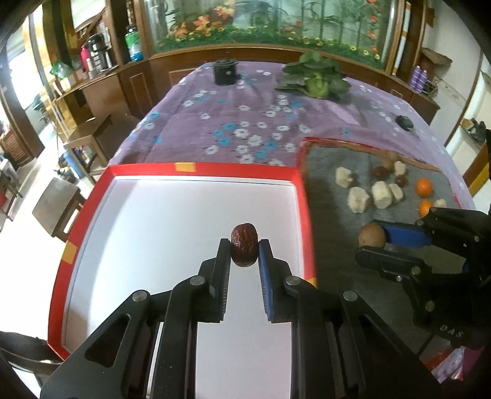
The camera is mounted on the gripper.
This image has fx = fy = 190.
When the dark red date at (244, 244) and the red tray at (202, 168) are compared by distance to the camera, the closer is the dark red date.
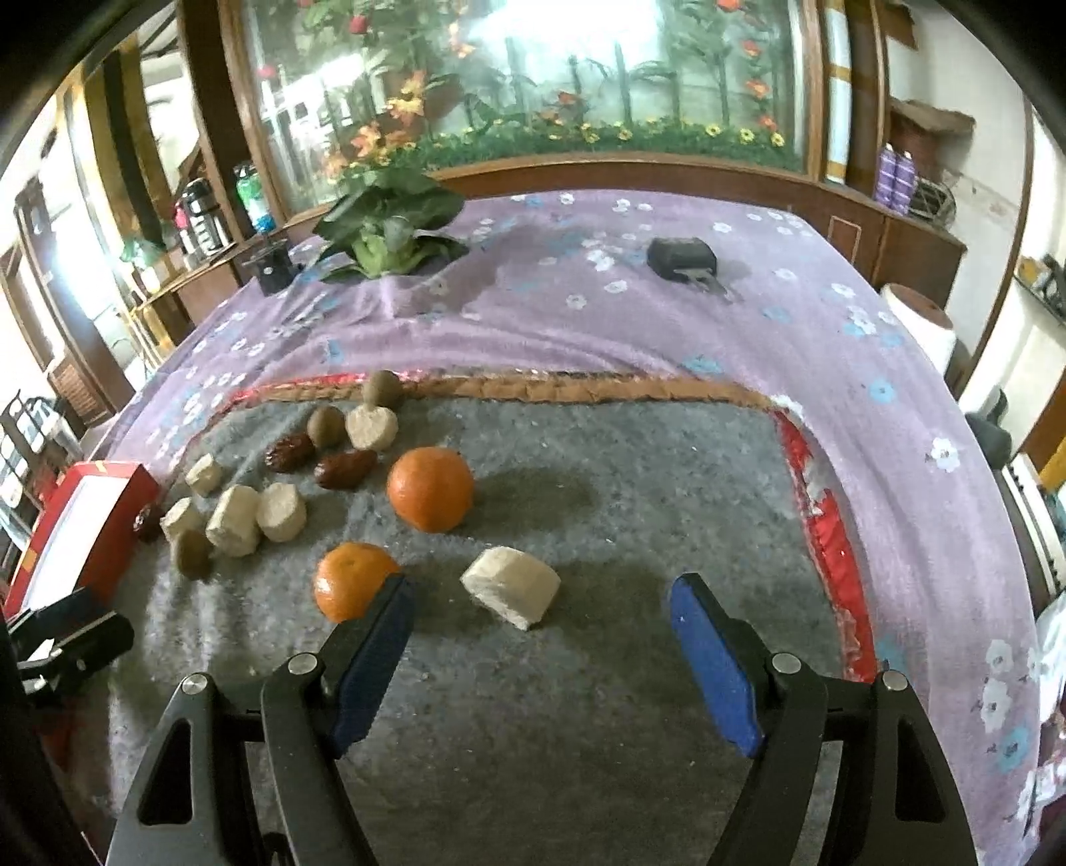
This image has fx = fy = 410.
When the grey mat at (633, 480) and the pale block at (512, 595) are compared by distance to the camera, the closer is the pale block.
